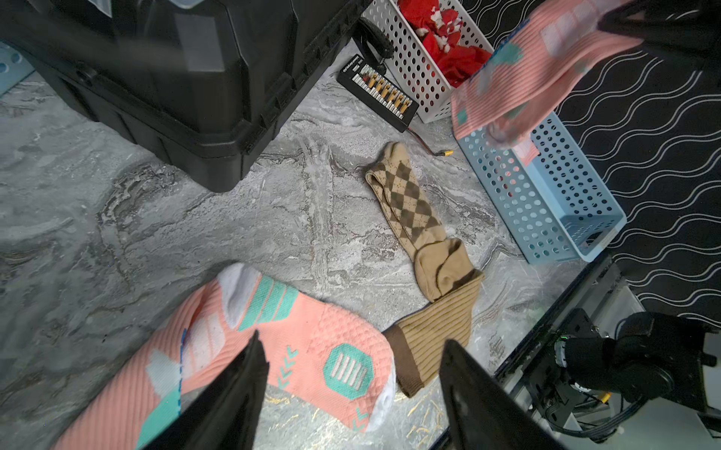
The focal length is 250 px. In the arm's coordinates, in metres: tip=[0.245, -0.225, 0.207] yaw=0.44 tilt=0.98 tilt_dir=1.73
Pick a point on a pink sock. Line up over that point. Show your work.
Pink sock: at (329, 355)
Going straight down, the gripper lands at: (285, 349)
Error right in the image ≈ 0.043 m
Error up in the image ≈ -0.006 m
Image right, in the arm's axes = (cos(yaw), sin(yaw)) = (cos(0.44), sin(0.44)) = (0.905, 0.426)
Image up, in the arm's axes = (-sin(yaw), cos(yaw)) = (-0.426, 0.905)
Move = error right × image right + error up × image up = 0.043 × (0.905, 0.426) + (-0.006) × (-0.426, 0.905) = (0.041, 0.013) m
Target = tip + move = (0.245, -0.225) + (0.041, 0.013) = (0.286, -0.212) m
Length of the move = √(0.041² + 0.013²) = 0.043 m
Lined up before the move (within 0.02 m)? 0.043 ≥ 0.02, so no
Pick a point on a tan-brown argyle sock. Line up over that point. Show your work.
Tan-brown argyle sock: at (449, 278)
Going straight down, the gripper lands at: (285, 349)
Error right in the image ≈ 0.217 m
Error up in the image ≈ 0.080 m
Image right, in the arm's axes = (cos(yaw), sin(yaw)) = (cos(0.44), sin(0.44)) = (0.905, 0.426)
Image up, in the arm's axes = (-sin(yaw), cos(yaw)) = (-0.426, 0.905)
Move = error right × image right + error up × image up = 0.217 × (0.905, 0.426) + 0.080 × (-0.426, 0.905) = (0.162, 0.165) m
Target = tip + move = (0.245, -0.225) + (0.162, 0.165) = (0.407, -0.060) m
Length of the move = √(0.162² + 0.165²) = 0.231 m
Lined up before the move (within 0.02 m)? 0.231 ≥ 0.02, so no
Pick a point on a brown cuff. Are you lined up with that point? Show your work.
Brown cuff: at (406, 369)
Going straight down, the gripper lands at: (285, 349)
Error right in the image ≈ 0.141 m
Error up in the image ≈ -0.021 m
Image right, in the arm's axes = (cos(yaw), sin(yaw)) = (cos(0.44), sin(0.44)) = (0.905, 0.426)
Image up, in the arm's axes = (-sin(yaw), cos(yaw)) = (-0.426, 0.905)
Move = error right × image right + error up × image up = 0.141 × (0.905, 0.426) + (-0.021) × (-0.426, 0.905) = (0.137, 0.041) m
Target = tip + move = (0.245, -0.225) + (0.137, 0.041) = (0.382, -0.184) m
Length of the move = √(0.137² + 0.041²) = 0.143 m
Lined up (within 0.02 m)? 0.143 ≥ 0.02, so no
